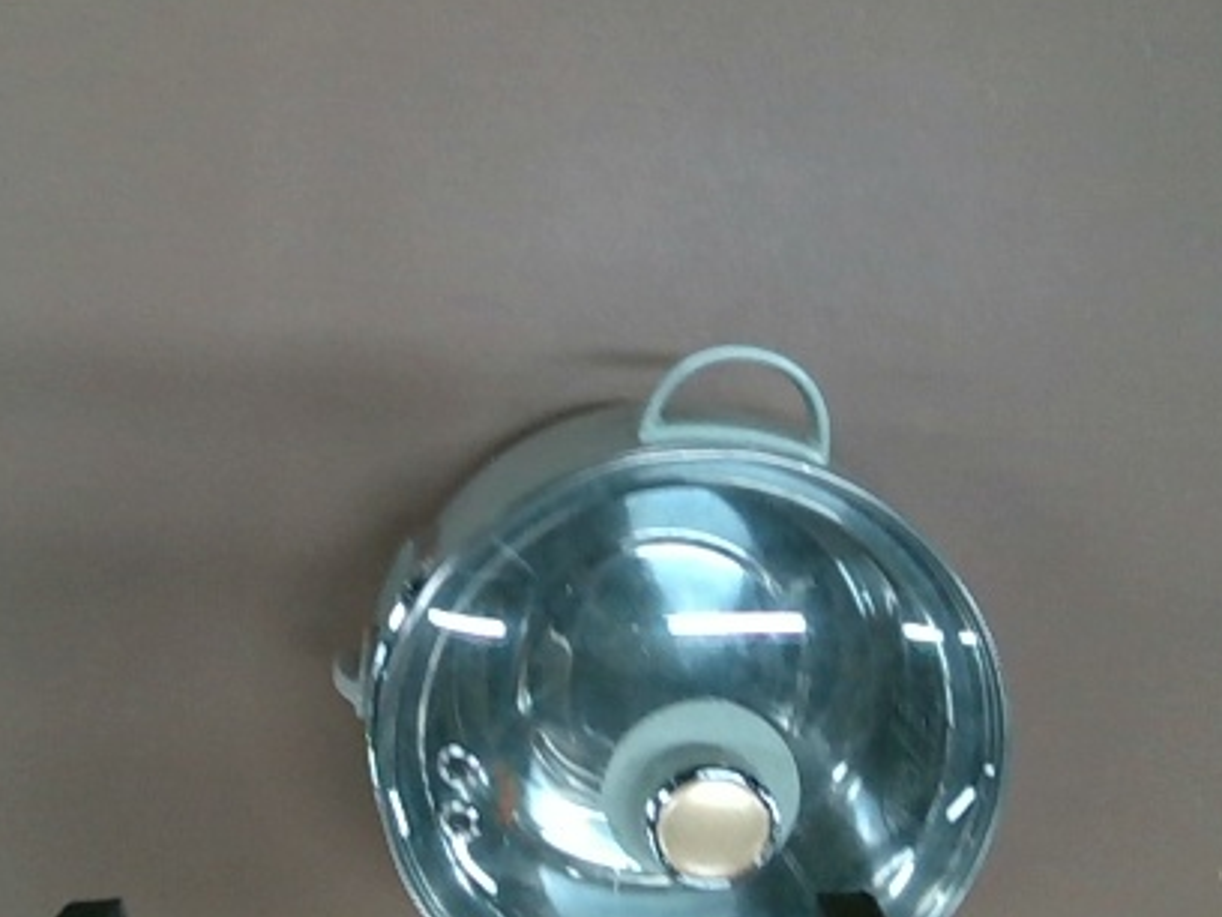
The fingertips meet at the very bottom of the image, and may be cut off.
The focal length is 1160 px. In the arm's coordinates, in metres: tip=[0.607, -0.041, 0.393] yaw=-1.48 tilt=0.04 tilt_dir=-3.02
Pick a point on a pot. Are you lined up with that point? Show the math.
Pot: pixel (687, 771)
Where the gripper would land: (512, 543)
Gap right in the picture ≈ 0.059 m
Gap up in the picture ≈ -0.070 m
Picture right, in the arm's axes = (cos(yaw), sin(yaw)) = (cos(-1.48), sin(-1.48)) = (0.091, -0.996)
Picture up, in the arm's axes = (-sin(yaw), cos(yaw)) = (0.996, 0.091)
Move = gap right × picture right + gap up × picture up = 0.059 × (0.091, -0.996) + (-0.070) × (0.996, 0.091) = (-0.064, -0.065) m
Goal = tip + move = (0.607, -0.041) + (-0.064, -0.065) = (0.543, -0.106) m
Length of the move = √((-0.064)² + (-0.065)²) = 0.091 m
Lined up (within 0.02 m)? 0.091 ≥ 0.02, so no
